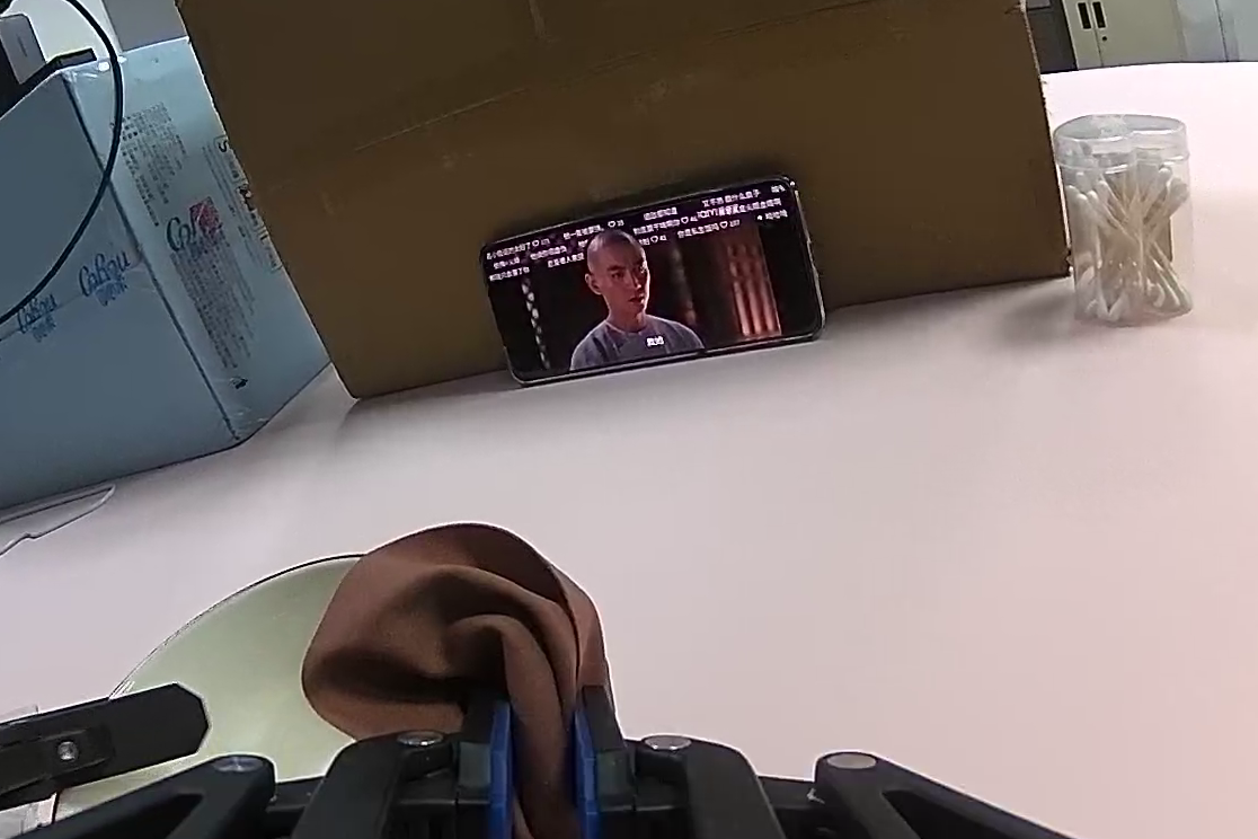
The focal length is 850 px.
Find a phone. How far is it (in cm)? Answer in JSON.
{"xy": [705, 273], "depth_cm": 39.4}
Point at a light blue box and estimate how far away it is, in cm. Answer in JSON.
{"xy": [173, 334], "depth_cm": 53.9}
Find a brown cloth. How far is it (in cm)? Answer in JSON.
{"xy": [442, 615], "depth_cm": 13.0}
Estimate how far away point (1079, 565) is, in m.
0.203
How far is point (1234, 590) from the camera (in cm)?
16.8
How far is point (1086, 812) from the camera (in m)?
0.144
